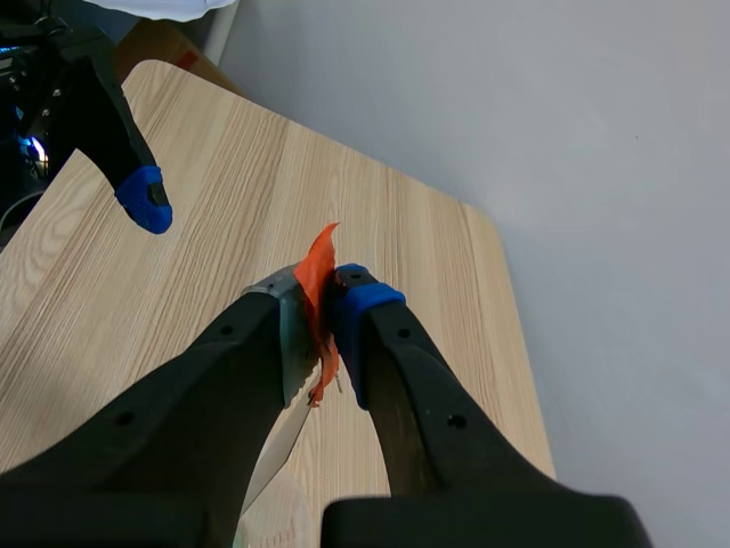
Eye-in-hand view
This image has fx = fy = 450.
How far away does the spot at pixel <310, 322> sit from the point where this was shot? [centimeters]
11.8 cm
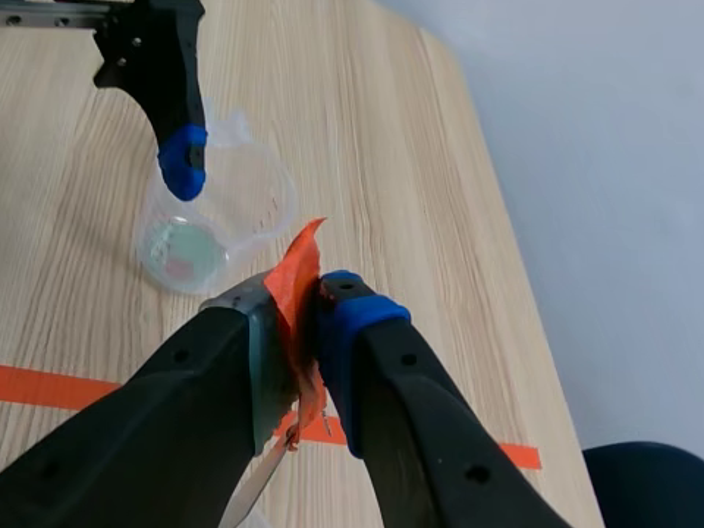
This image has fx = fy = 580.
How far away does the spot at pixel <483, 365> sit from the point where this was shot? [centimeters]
52.6 cm
